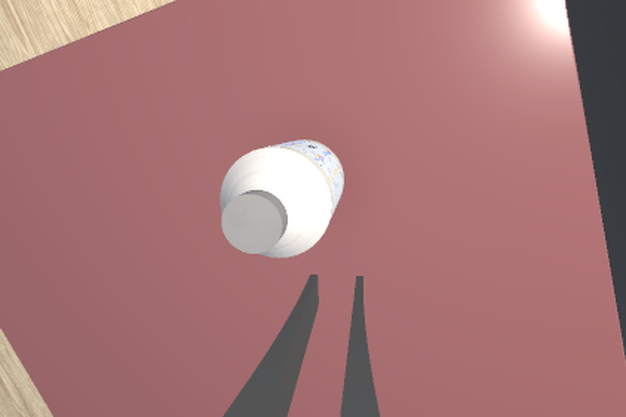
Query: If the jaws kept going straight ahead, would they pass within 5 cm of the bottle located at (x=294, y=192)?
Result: yes
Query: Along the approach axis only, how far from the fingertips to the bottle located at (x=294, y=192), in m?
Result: 0.065
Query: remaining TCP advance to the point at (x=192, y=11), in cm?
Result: 19.8
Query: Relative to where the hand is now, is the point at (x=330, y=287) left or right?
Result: left
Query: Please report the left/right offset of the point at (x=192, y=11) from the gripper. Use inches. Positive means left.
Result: +5.2
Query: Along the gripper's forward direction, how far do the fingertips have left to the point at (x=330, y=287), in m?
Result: 0.195
